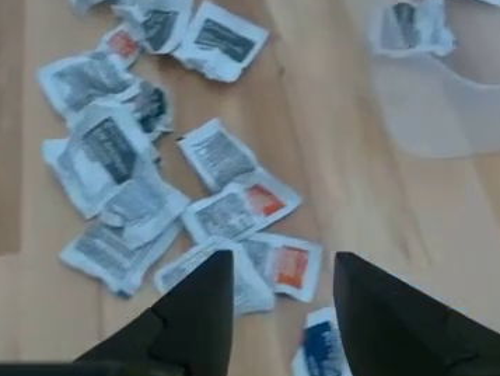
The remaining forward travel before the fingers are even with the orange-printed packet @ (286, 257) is 12 cm.
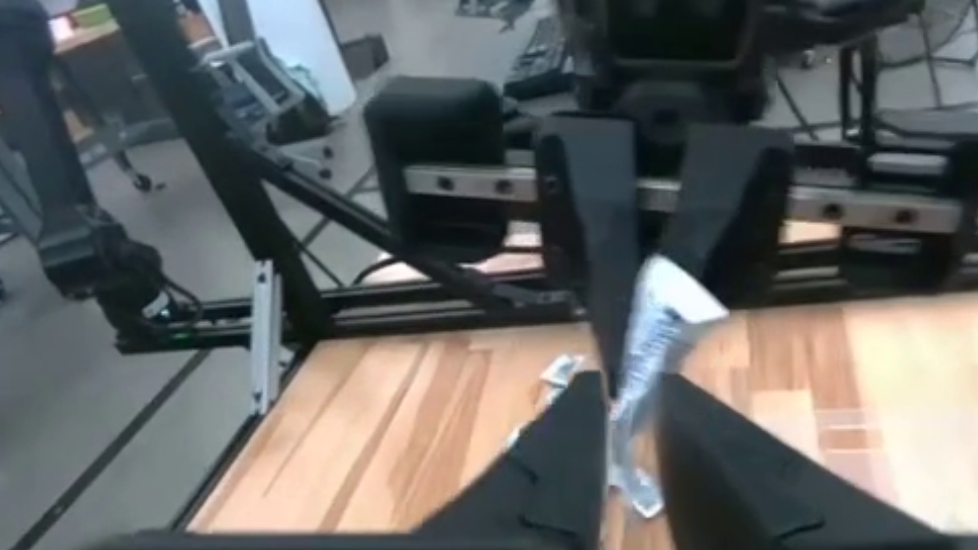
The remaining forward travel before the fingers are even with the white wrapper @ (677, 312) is 3 cm.
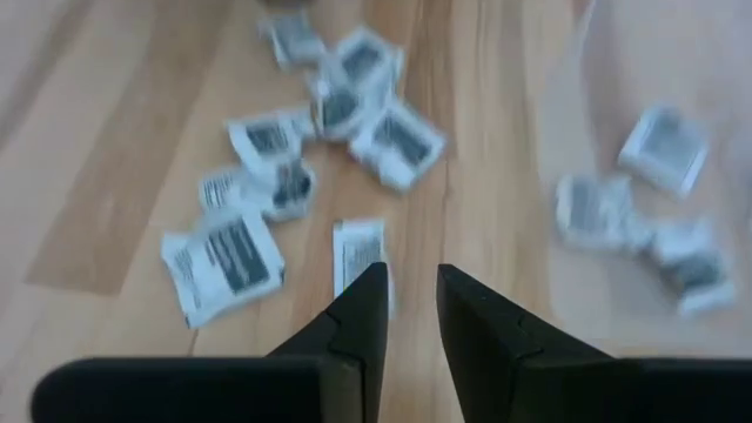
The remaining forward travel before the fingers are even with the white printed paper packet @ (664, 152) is 16 cm.
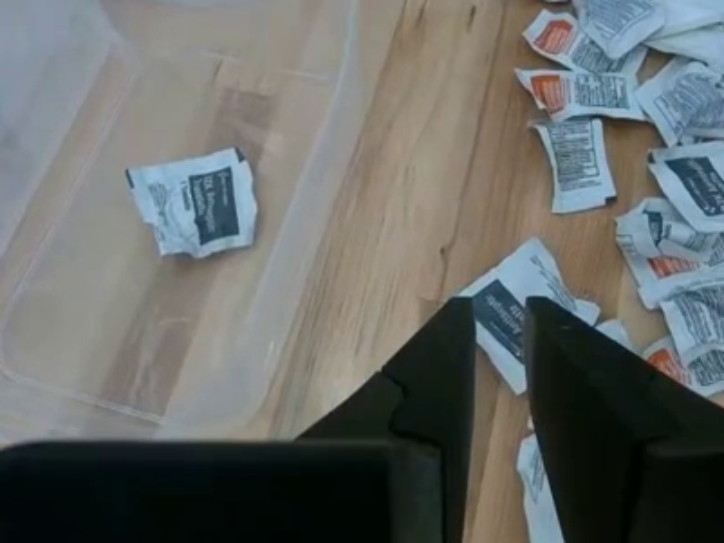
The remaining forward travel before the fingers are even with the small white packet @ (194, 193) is 16 cm.
